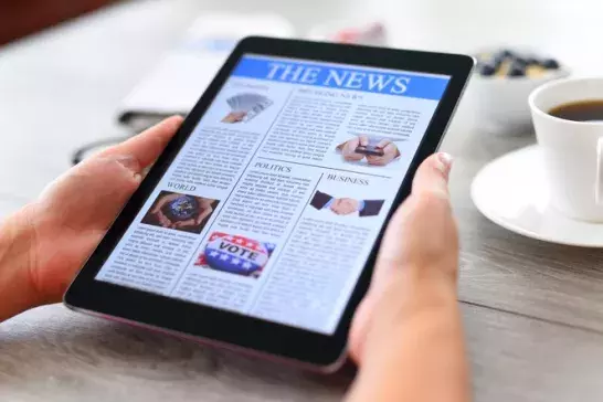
Input: Less than 170 cm between the lens and the point at (537, 319)? True or false?
Output: True.
Input: Less than 200 cm between the lens and the tablet located at (276, 197)? True or false?
Output: True.
Input: Less than 43 cm between the lens and the point at (379, 310)? True or false?
Output: False.
